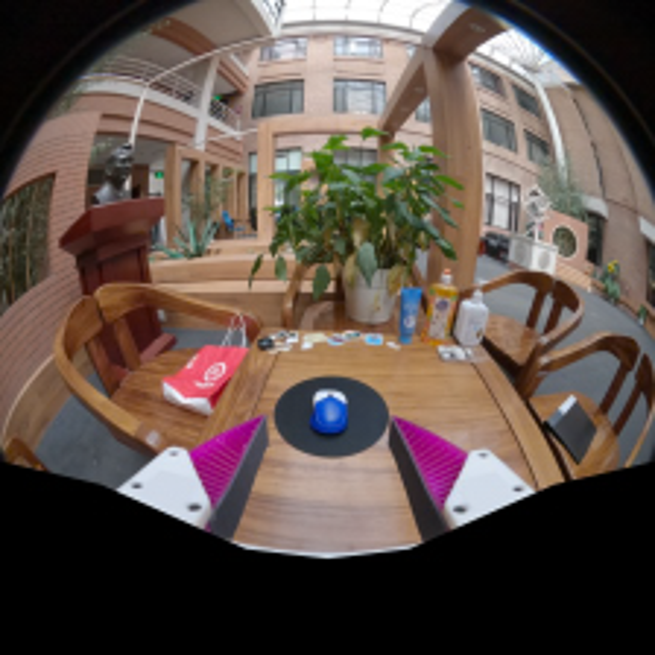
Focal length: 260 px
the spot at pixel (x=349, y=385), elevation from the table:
0.000 m
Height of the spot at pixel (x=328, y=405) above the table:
0.046 m
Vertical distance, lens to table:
0.353 m
